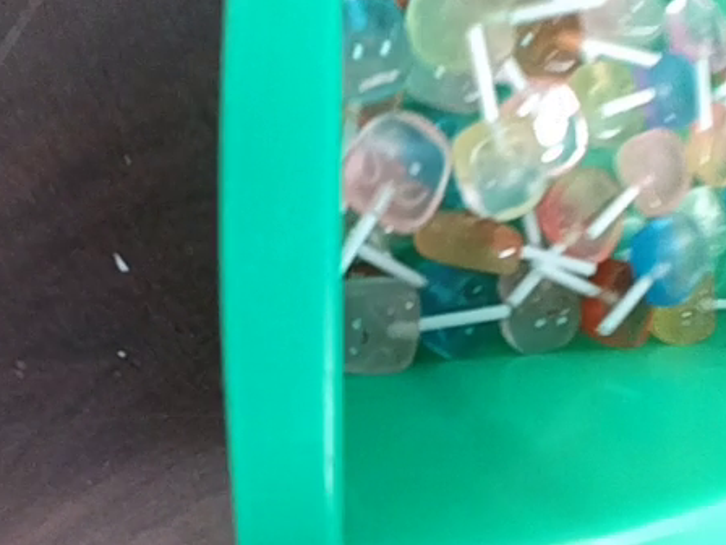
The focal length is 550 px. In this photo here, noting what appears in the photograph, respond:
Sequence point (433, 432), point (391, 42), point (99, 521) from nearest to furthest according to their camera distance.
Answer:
point (433, 432) < point (391, 42) < point (99, 521)

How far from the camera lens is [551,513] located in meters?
0.058

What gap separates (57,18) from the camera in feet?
0.359

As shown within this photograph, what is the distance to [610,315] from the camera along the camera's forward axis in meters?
0.119

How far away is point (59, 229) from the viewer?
115 mm

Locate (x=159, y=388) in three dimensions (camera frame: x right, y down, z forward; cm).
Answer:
(-4.9, 2.8, 12.3)

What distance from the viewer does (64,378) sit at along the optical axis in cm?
11.9

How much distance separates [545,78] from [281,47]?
0.089 m

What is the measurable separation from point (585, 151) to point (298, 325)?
9.9cm

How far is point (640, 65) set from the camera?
0.117 metres

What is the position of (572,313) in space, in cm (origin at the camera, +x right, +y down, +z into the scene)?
(4.9, 0.9, 12.1)

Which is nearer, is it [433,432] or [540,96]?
[433,432]

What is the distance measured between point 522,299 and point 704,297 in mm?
56

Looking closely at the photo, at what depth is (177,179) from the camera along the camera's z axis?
0.389 feet

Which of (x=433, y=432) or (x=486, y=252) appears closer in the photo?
(x=433, y=432)

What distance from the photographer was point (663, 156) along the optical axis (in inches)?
4.80

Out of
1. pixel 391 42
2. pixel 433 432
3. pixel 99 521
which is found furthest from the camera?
pixel 99 521

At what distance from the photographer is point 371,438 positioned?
3.09 inches

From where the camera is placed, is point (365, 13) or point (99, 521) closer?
point (365, 13)

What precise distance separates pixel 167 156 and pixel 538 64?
87mm

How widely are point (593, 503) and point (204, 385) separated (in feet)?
0.306

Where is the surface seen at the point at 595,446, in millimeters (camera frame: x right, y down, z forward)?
(35, 26, 74)

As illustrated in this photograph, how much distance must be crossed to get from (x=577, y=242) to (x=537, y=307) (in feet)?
0.058
